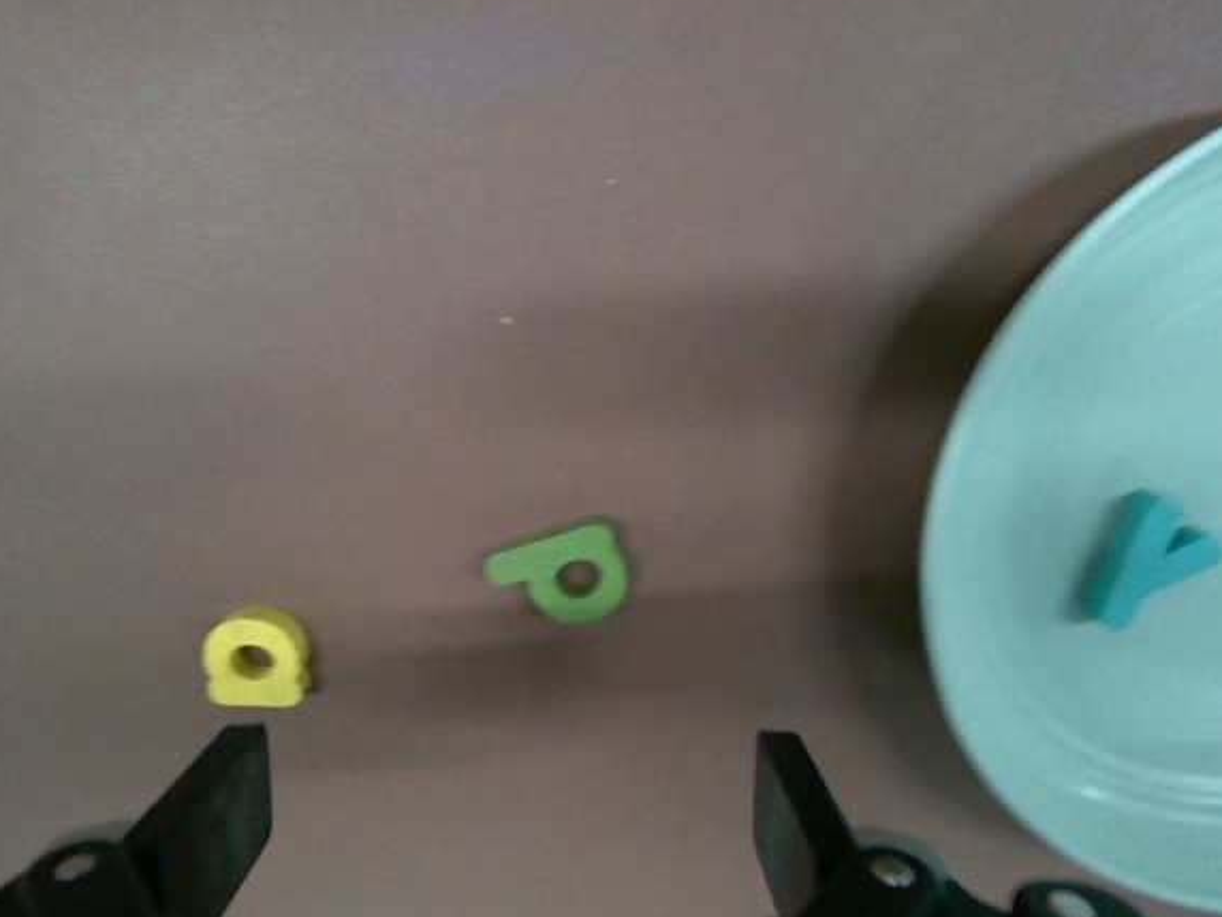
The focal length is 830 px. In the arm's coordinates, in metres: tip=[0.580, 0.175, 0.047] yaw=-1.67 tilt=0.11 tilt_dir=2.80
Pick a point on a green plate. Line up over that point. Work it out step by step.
Green plate: pixel (1079, 638)
Going straight down, the gripper lands at: (535, 633)
Offset right in the image ~ 0.139 m
Offset up in the image ~ 0.000 m
Image right, in the arm's axes = (cos(yaw), sin(yaw)) = (cos(-1.67), sin(-1.67)) = (-0.099, -0.995)
Image up, in the arm's axes = (-sin(yaw), cos(yaw)) = (0.995, -0.099)
Move = offset right * image right + offset up * image up = 0.139 * (-0.099, -0.995) + 0.000 * (0.995, -0.099) = (-0.014, -0.138) m
New position = tip + move = (0.580, 0.175) + (-0.014, -0.138) = (0.566, 0.037) m
Length of the move = sqrt((-0.014)**2 + (-0.138)**2) = 0.139 m
Lined up already (within 0.02 m)? 0.139 >= 0.02, so no
